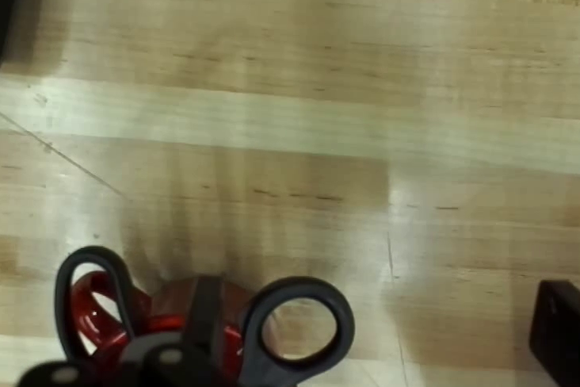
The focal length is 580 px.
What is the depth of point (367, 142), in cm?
28.5
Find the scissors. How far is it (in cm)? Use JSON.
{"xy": [272, 371], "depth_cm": 20.9}
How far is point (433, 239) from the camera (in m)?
0.29
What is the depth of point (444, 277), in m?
0.30
